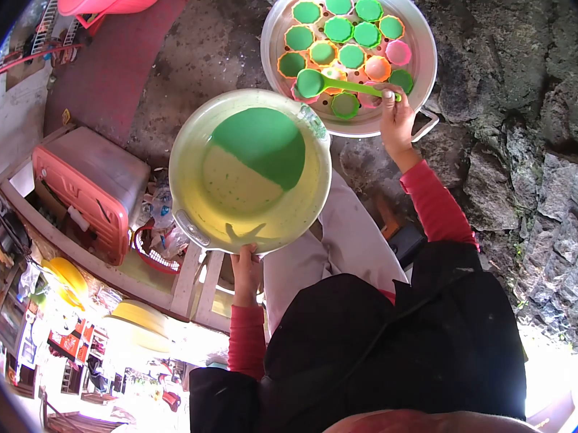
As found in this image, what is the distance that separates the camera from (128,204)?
76.2 centimetres

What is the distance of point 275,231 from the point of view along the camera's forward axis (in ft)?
1.520

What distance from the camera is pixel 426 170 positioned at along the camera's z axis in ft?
1.053

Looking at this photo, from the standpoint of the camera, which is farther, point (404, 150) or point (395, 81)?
point (395, 81)

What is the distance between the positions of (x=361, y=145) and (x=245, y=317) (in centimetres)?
91.3

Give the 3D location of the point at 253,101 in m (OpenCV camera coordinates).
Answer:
(-0.071, -0.221, 0.384)

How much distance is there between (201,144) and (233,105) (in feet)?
0.347

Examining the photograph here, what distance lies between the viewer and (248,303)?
398mm

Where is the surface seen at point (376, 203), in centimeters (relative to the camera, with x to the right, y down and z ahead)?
(45.6, -6.7, 110.3)

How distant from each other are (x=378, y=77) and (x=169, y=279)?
145.7 centimetres

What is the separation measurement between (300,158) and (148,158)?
94.1cm

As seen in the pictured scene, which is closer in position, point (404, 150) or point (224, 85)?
point (404, 150)

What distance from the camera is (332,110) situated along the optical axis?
1.590 ft

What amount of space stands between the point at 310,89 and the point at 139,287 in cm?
79.2

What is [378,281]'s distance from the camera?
436 mm

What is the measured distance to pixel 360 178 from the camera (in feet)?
3.604

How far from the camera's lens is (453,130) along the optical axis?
0.601 m

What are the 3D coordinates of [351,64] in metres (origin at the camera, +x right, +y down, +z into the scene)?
(0.136, -0.341, 0.399)

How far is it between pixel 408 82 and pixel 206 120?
1.568ft

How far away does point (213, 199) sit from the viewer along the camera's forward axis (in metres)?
0.473

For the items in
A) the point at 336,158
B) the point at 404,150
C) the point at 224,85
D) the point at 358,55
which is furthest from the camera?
the point at 336,158

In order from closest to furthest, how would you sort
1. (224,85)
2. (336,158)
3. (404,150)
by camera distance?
(404,150)
(224,85)
(336,158)
